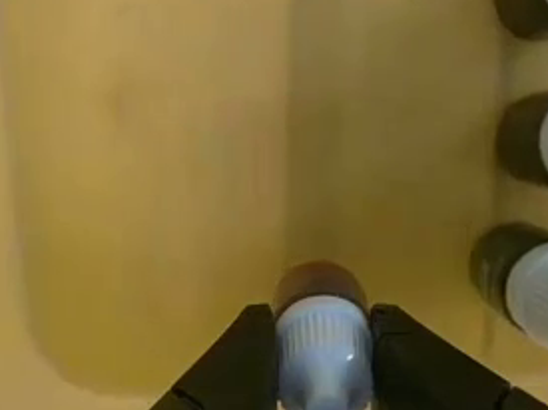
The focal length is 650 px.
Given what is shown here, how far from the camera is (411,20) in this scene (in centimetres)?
13.6

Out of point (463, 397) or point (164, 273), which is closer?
point (463, 397)

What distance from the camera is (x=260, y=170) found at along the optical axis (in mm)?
140

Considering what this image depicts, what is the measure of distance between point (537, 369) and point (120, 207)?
9.9 centimetres

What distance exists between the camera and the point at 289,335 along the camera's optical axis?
100 millimetres

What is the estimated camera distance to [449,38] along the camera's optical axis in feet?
0.446

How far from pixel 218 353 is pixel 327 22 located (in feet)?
0.259

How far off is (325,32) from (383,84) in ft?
0.053

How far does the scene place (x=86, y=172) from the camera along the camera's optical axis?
0.141 m

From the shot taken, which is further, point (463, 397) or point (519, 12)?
point (519, 12)

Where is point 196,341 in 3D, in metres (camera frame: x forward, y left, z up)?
(0.144, 0.017, -0.031)

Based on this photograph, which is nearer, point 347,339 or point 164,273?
point 347,339

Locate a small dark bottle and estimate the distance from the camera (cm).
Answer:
(319, 355), 9.5 cm

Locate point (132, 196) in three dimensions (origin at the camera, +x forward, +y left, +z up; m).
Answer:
(0.141, 0.031, 0.002)

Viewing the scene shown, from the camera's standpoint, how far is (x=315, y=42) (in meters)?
0.137

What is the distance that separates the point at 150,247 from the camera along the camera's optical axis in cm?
14.2

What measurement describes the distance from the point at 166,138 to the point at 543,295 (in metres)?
0.081

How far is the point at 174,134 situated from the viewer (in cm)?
13.9
